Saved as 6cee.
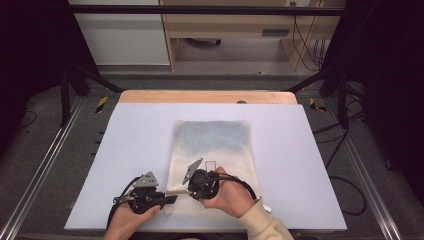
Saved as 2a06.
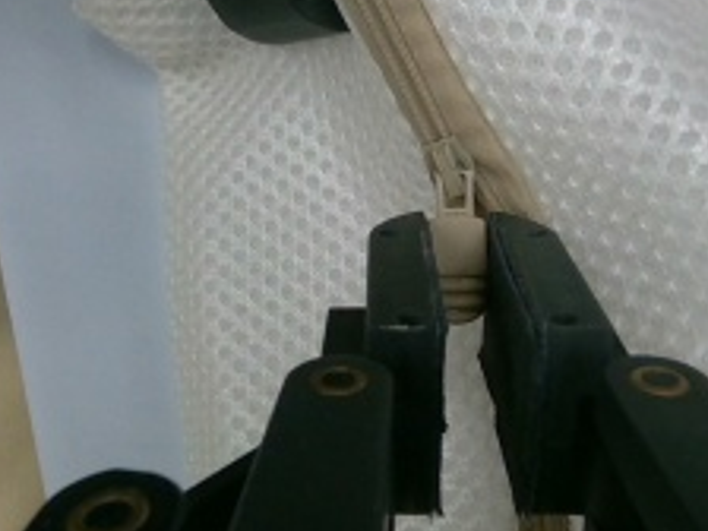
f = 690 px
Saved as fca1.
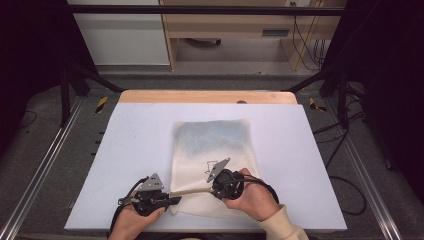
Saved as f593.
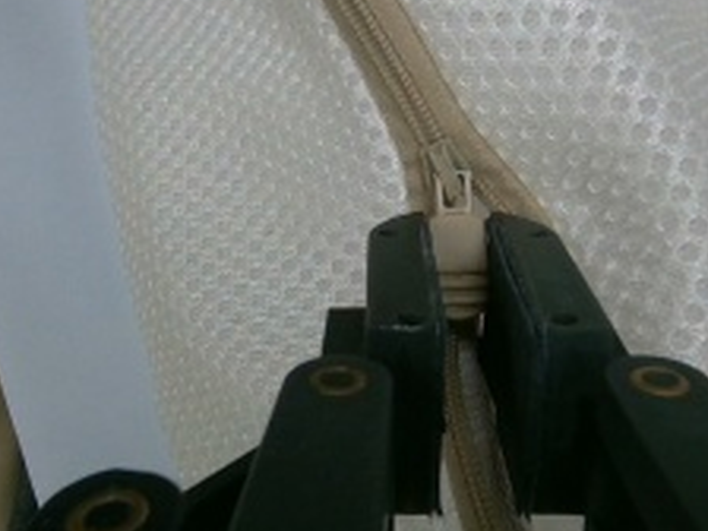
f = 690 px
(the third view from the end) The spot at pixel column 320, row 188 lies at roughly 124 mm from the camera.
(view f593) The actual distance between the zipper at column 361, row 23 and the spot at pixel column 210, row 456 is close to 83 mm.
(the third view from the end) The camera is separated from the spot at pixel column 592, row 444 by 73 mm.
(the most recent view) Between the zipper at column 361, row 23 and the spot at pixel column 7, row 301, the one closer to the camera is the zipper at column 361, row 23.
